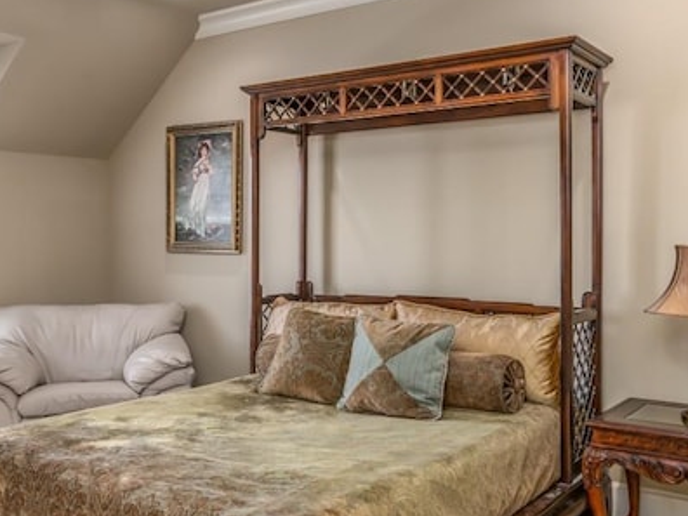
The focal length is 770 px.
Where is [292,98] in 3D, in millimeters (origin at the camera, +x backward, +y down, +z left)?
(-4214, -876, 283)

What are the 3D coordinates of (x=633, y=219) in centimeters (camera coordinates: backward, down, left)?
(-372, -18, -136)

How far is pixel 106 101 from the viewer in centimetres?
531

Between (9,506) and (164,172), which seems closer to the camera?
(9,506)

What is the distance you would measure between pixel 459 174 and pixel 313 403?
4.99 ft

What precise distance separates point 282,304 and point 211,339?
1.04 metres

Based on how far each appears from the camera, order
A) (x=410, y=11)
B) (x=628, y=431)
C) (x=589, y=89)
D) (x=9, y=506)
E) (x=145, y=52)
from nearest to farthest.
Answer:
1. (x=9, y=506)
2. (x=628, y=431)
3. (x=589, y=89)
4. (x=410, y=11)
5. (x=145, y=52)

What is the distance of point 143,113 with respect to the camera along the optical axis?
5.60 m

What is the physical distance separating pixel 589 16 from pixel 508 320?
155 centimetres

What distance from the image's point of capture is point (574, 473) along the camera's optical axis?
352cm

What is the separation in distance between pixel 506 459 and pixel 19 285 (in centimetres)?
372

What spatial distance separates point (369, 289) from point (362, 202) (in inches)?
20.2

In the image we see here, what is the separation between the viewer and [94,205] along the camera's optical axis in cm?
575

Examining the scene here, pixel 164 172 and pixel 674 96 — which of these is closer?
pixel 674 96

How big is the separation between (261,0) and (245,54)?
1.24 feet

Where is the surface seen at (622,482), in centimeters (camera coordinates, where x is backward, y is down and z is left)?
(-375, 106, -132)

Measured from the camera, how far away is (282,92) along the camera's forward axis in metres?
4.19

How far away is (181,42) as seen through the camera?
5275 mm

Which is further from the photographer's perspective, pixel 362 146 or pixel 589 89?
pixel 362 146

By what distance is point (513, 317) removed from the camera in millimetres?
3716

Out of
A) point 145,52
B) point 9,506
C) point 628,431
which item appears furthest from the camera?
point 145,52

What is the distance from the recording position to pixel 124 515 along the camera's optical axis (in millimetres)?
2228

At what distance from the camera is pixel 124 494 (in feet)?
7.46
